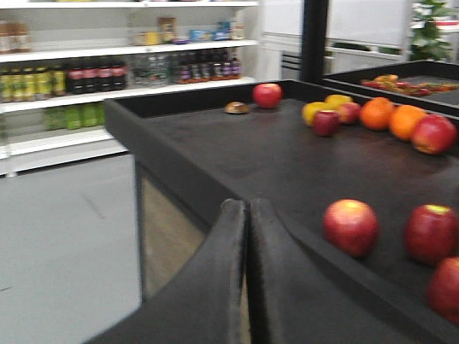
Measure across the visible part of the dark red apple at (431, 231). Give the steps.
Physical size ≈ 7.9 cm
Endpoints: (427, 263), (436, 205)
Apparent size = √((436 − 427)² + (263 − 205)²) = 59 px
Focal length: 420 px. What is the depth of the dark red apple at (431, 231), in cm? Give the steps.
Distance from the camera = focal length × physical size ÷ apparent size = 420 × 7.9 ÷ 59 = 56.2 cm
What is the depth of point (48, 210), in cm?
217.8
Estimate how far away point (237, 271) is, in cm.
8.1
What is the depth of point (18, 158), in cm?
259.4
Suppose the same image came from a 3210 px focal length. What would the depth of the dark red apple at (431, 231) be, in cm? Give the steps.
Distance from the camera = focal length × physical size ÷ apparent size = 3210 × 7.9 ÷ 59 = 429.8 cm
